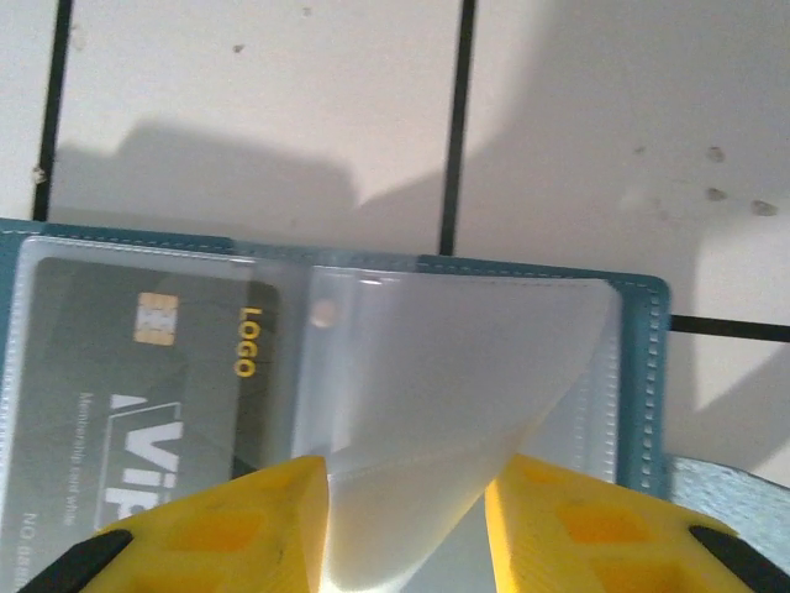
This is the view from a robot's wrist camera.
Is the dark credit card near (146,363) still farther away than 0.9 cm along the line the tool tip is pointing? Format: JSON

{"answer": true}

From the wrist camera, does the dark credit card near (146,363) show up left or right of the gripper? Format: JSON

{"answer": "left"}

